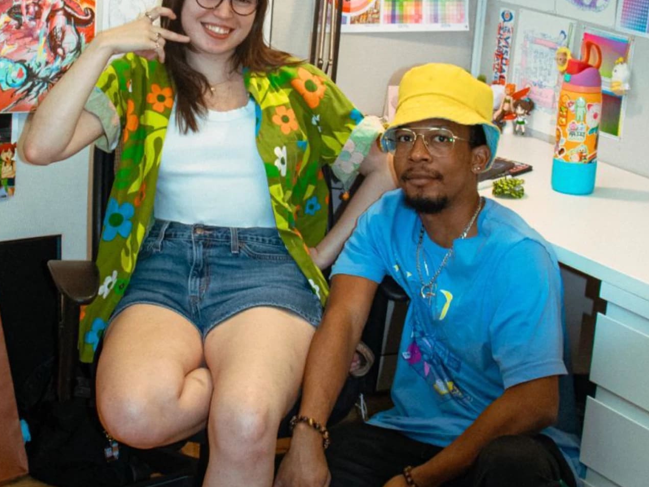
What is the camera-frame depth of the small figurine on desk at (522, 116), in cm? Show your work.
Edge pixels: (528, 96), (518, 135)
Real size across the line of sight ≈ 8.9 cm
Size in pixels = √((528 − 518)² + (135 − 96)²) = 40 px
Focal length ≈ 1250 px
Distance = focal length × real size ÷ size in pixels = 1250 × 8.9 ÷ 40 = 278.1 cm
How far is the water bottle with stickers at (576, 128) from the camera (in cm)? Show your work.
Edge pixels: (585, 43), (577, 196)
Real size across the line of sight ≈ 29.1 cm
Size in pixels = √((585 − 577)² + (196 − 43)²) = 153 px
Distance = focal length × real size ÷ size in pixels = 1250 × 29.1 ÷ 153 = 237.7 cm
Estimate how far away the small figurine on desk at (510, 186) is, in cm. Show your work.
Edge pixels: (491, 188), (524, 188)
Real size across the line of sight ≈ 6.2 cm
Size in pixels = 524 − 491 = 33 px
Distance = focal length × real size ÷ size in pixels = 1250 × 6.2 ÷ 33 = 234.8 cm
